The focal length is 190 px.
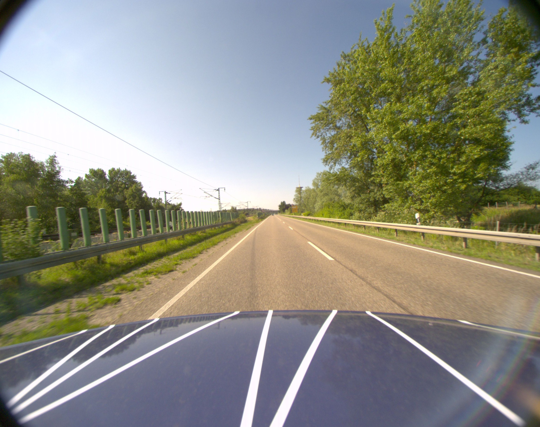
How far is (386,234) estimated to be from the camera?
13.8 meters

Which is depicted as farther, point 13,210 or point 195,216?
point 13,210

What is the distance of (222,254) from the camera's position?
26.5 feet

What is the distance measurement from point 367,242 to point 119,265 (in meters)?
11.2

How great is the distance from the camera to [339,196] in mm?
40172

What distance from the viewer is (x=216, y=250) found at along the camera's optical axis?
9.22m

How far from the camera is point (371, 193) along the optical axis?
23244 mm

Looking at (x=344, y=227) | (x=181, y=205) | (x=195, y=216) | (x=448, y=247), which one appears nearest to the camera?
(x=448, y=247)

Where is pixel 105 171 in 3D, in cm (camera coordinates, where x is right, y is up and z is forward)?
(-6203, 1646, 7097)

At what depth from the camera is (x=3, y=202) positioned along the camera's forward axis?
26.9m

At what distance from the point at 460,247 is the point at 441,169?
7.59m

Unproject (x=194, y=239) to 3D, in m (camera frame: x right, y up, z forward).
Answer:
(-5.34, -1.62, 13.14)

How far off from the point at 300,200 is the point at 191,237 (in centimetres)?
5973

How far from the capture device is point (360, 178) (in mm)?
23442

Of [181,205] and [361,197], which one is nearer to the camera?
[361,197]

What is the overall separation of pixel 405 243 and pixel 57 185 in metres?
51.3

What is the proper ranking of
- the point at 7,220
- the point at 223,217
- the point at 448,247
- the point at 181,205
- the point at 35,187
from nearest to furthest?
the point at 448,247, the point at 223,217, the point at 7,220, the point at 35,187, the point at 181,205

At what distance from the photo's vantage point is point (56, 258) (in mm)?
5074

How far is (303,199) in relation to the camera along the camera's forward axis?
7296cm

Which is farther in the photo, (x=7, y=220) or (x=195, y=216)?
(x=7, y=220)

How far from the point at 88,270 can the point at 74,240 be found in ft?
28.0

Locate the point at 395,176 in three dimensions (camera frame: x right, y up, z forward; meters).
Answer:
(12.95, 4.01, 19.71)

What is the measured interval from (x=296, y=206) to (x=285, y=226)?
46659 millimetres
